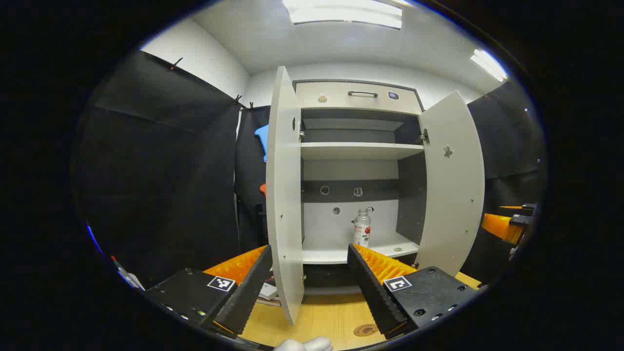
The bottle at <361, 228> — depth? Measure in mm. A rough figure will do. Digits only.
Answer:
515
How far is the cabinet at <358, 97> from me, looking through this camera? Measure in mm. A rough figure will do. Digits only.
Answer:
503
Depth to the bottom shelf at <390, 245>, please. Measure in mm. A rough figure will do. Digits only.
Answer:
544
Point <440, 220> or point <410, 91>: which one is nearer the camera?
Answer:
point <440, 220>
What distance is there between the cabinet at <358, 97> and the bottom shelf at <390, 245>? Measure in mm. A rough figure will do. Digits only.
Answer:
695
